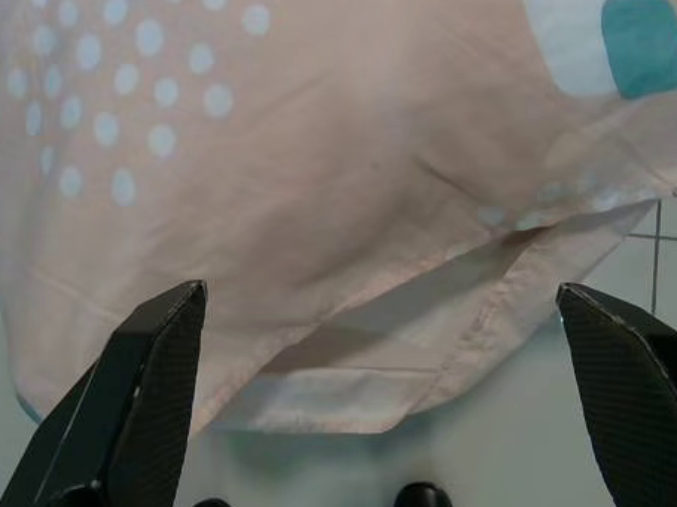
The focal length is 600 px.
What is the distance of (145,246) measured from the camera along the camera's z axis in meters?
0.272

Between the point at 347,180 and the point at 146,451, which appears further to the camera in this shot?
the point at 347,180

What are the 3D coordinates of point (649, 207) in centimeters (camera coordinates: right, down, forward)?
(17.7, -2.6, 34.6)

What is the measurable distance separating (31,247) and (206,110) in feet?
0.359

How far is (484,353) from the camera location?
1.299ft

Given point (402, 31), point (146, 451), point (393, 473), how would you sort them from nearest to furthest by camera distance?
point (146, 451)
point (402, 31)
point (393, 473)

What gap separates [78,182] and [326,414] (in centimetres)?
22.0

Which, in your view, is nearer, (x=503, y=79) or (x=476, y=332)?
(x=503, y=79)

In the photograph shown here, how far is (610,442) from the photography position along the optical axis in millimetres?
98

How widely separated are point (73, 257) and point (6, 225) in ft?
0.188

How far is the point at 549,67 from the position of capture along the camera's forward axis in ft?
0.924

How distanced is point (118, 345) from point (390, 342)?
0.329 metres

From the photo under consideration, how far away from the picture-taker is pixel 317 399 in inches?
15.71

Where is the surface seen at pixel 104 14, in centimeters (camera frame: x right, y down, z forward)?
(-11.3, -11.5, 28.7)

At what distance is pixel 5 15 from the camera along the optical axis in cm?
31.1

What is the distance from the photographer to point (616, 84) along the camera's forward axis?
0.289 m

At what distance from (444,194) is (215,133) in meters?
0.115

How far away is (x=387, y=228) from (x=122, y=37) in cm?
15.6

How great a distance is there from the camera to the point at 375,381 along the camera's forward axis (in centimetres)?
40.7

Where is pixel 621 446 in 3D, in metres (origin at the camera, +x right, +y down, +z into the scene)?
(0.043, 0.030, 0.094)

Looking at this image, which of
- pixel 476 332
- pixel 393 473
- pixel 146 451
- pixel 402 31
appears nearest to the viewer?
pixel 146 451

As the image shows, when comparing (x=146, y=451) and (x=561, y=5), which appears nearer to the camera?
(x=146, y=451)

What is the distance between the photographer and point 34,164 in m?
0.296
